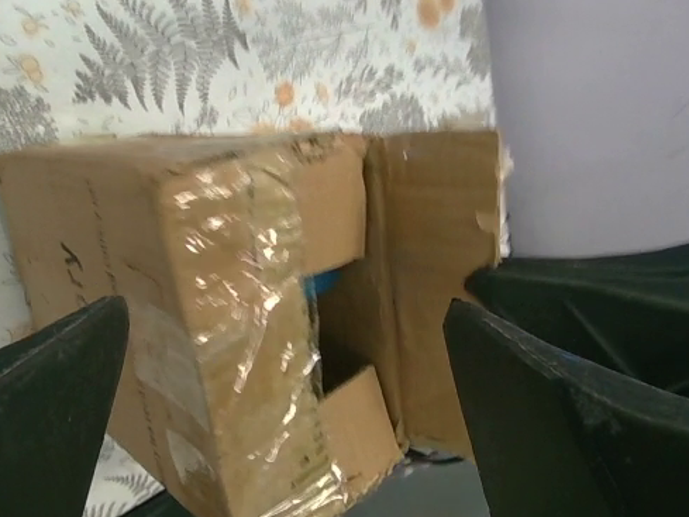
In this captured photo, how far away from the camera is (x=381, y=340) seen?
0.860ft

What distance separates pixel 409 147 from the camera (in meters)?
0.223

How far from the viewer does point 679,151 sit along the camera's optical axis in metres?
0.639

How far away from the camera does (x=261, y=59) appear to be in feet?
1.506

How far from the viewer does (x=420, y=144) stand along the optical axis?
221mm

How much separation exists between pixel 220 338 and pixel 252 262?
28mm

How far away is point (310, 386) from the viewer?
22.3 cm

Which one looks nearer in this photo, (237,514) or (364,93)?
(237,514)

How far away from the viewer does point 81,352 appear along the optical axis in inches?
4.45

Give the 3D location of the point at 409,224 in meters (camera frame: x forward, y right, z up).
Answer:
(0.232, 0.026, 0.014)

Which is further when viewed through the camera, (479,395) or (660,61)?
(660,61)

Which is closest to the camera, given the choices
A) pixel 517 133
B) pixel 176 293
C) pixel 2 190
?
pixel 176 293

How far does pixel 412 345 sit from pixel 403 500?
45.7cm

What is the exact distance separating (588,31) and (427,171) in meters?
0.555

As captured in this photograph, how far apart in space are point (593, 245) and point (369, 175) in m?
0.591

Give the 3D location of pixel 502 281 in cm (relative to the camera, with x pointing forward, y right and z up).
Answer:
(22.2, 6.1, -0.9)

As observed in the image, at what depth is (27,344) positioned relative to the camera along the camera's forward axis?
0.331ft

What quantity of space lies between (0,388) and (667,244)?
0.736 metres

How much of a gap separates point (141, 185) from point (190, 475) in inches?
4.68

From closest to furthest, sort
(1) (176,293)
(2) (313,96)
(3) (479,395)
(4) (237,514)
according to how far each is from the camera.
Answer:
(3) (479,395), (1) (176,293), (4) (237,514), (2) (313,96)

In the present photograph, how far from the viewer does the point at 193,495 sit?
0.729ft

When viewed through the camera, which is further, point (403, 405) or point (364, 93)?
point (364, 93)

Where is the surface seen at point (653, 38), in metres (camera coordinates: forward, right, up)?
(0.621, 0.334, 0.239)
